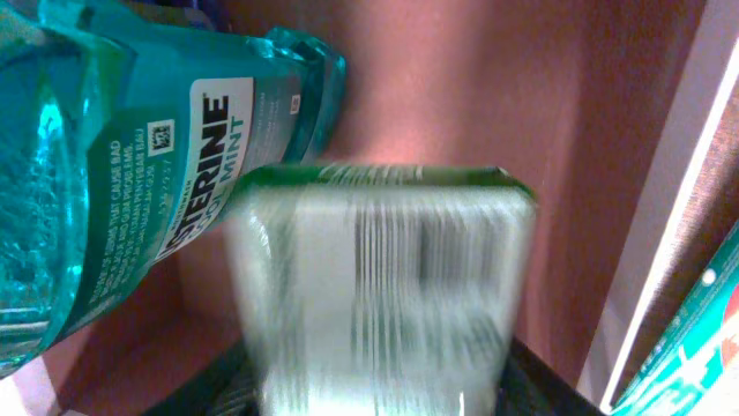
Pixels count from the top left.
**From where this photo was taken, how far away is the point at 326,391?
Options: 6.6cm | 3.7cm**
6.6cm

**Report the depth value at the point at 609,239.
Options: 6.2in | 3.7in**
6.2in

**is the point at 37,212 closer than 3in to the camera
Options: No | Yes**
Yes

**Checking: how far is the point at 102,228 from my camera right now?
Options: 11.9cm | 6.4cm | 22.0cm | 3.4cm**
6.4cm

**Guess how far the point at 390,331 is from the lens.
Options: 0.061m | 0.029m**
0.061m

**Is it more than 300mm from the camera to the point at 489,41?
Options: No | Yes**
No

